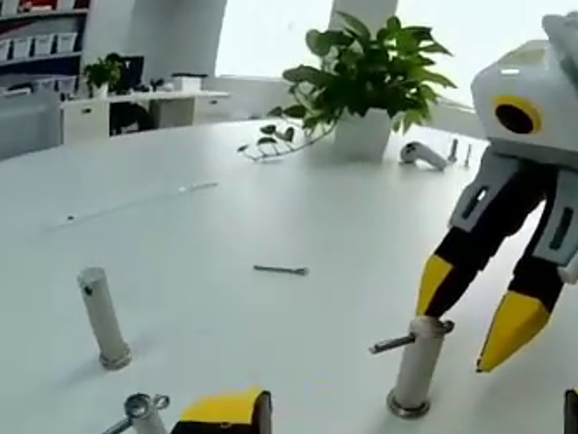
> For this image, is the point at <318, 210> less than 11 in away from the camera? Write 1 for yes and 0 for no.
0
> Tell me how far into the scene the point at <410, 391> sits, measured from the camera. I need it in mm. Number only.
179
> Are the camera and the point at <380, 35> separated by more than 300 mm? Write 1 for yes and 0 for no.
1
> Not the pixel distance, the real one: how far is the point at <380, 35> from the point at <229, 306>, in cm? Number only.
76
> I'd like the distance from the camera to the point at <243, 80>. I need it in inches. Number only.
150
